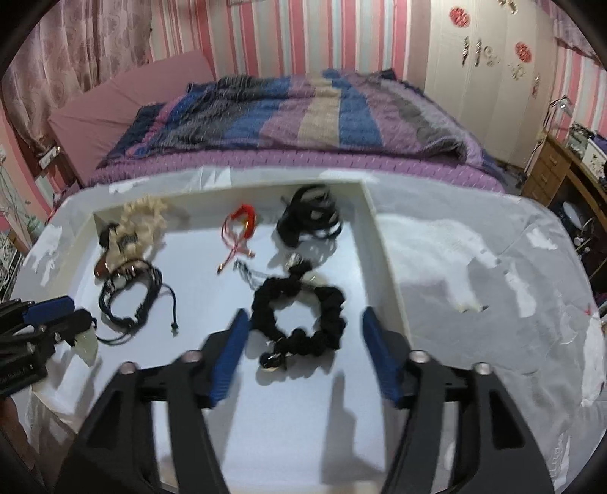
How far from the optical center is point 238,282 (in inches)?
7.15

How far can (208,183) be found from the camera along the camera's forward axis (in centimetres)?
26.3

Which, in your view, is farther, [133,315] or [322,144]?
[322,144]

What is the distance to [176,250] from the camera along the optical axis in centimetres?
20.4

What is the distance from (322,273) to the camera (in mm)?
185

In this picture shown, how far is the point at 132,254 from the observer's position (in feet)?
0.578

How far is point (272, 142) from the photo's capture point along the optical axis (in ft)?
2.735

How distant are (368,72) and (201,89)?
5.613ft

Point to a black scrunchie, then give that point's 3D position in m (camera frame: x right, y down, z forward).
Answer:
(299, 317), at (-0.003, 0.048, 0.163)

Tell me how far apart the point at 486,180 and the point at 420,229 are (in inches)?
33.22

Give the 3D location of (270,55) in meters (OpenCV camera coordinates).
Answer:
(-0.362, -2.094, 1.861)

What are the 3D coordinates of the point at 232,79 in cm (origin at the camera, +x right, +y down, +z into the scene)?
(-50.7, -120.8, 127.8)

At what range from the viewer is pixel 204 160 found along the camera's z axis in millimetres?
859

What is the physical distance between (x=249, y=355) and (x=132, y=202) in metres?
0.200

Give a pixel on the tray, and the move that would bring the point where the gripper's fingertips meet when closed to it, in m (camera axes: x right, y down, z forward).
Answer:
[382, 243], offset (0.055, -0.041, 0.031)

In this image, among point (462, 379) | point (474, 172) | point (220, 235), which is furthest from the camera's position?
point (474, 172)

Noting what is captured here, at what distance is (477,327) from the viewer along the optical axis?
0.478ft

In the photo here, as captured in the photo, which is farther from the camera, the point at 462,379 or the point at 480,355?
the point at 480,355

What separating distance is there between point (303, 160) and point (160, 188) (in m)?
0.614
